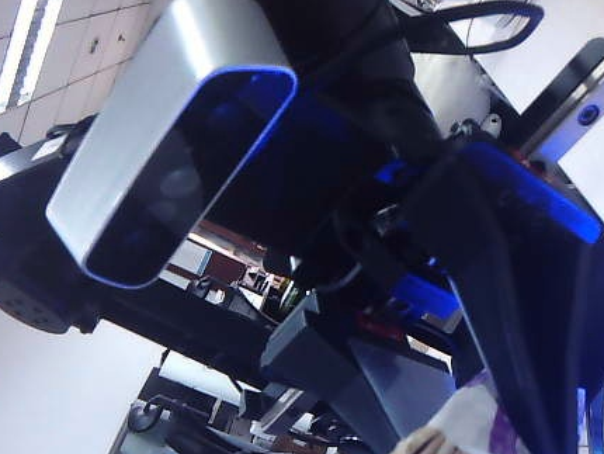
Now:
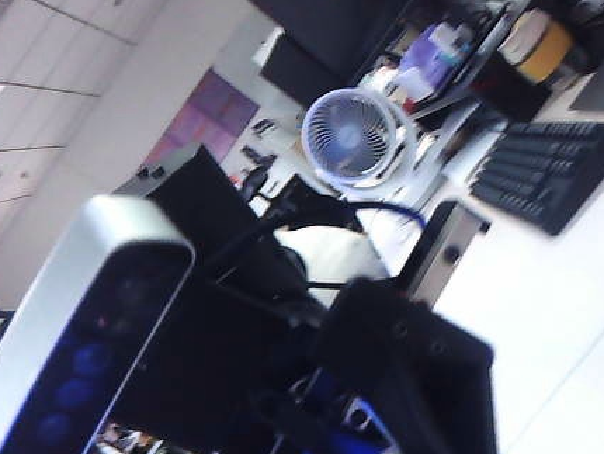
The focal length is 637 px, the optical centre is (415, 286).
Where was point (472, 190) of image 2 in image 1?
out of view
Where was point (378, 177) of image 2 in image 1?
out of view
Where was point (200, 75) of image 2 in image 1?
out of view
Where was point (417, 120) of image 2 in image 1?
out of view
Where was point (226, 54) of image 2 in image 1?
out of view
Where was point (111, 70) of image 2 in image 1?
out of view
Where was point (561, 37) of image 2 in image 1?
out of view
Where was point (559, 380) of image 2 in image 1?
out of view
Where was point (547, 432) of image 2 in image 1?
out of view
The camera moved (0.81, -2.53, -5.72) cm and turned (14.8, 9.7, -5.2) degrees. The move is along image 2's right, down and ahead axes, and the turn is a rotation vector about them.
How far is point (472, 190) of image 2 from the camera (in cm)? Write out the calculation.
Same point in image 1: out of view, so can't triangulate
Depth ≈ 100.9 cm
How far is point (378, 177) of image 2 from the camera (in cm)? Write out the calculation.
Same point in image 1: out of view, so can't triangulate
Depth ≈ 146.4 cm
